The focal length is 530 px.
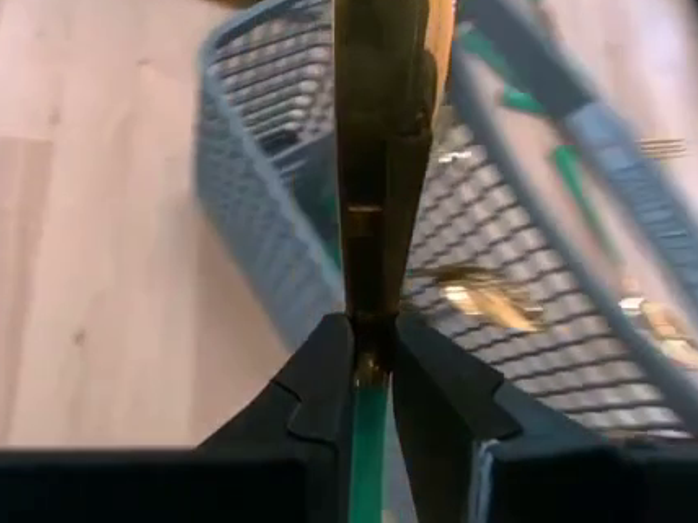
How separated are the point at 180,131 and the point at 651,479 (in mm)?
362

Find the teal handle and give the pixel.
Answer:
(366, 452)

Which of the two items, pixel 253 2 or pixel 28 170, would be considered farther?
pixel 253 2

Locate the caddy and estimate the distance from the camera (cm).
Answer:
(485,241), 25.4 cm

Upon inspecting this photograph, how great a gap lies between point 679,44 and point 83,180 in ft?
1.944

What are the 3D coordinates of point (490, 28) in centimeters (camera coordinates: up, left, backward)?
(8.9, -5.3, -20.3)

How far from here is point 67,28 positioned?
13.94 inches

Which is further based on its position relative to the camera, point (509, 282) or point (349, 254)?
point (509, 282)

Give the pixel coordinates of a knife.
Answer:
(374, 142)

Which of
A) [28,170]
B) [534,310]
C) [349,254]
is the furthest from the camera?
[28,170]

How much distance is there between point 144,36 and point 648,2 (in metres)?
0.523

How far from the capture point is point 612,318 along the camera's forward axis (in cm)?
21.8

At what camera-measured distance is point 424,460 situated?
0.083m

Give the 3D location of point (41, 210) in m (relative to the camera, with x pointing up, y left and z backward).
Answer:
(0.031, 0.186, -0.310)

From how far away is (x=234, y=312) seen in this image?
327 millimetres

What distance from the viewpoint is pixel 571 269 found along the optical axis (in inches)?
8.82

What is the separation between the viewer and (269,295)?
298 millimetres

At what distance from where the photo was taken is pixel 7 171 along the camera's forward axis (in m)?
0.311

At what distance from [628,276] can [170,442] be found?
36.6 centimetres

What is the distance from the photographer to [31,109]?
1.076 ft
